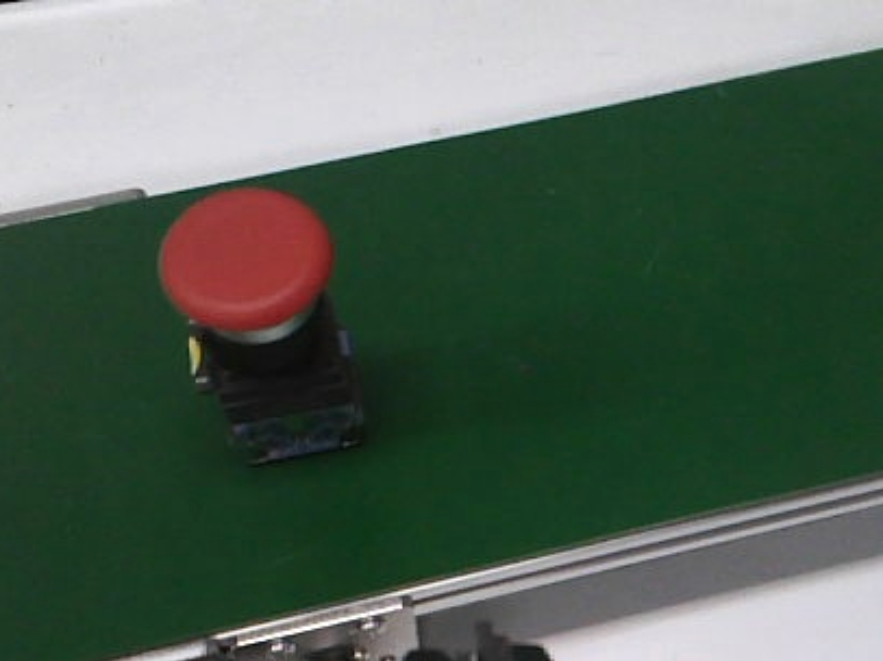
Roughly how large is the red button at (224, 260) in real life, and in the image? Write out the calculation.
Actual size ≈ 3.7 cm
Opposite edges: (159, 260), (331, 260)
Size in pixels = 331 − 159 = 172 px
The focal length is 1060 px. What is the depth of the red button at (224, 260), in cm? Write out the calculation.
Depth = focal length × actual size / size in pixels = 1060 × 3.7 / 172 = 22.8 cm
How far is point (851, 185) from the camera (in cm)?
33.7
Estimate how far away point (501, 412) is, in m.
0.303
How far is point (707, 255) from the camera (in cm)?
32.6
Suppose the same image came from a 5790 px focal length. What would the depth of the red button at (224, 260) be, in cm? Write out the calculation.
Depth = focal length × actual size / size in pixels = 5790 × 3.7 / 172 = 124.6 cm
